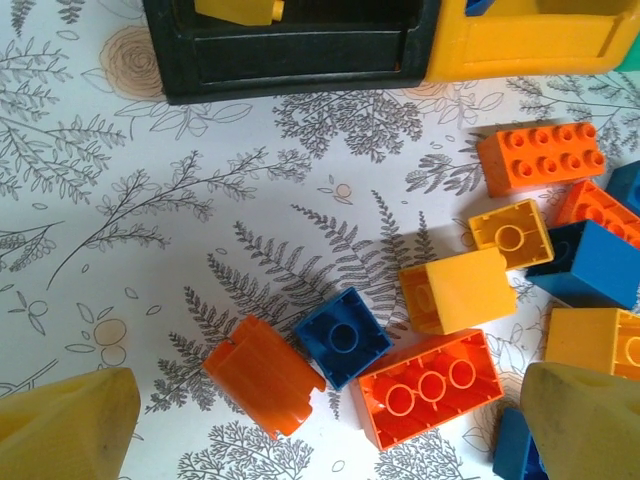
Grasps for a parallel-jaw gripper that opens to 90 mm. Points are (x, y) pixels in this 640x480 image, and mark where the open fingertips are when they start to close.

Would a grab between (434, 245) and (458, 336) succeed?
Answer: Yes

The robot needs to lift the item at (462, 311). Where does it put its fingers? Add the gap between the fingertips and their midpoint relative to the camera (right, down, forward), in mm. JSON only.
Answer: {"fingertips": [[432, 238], [461, 344]], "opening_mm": 54, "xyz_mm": [62, 25, 195]}

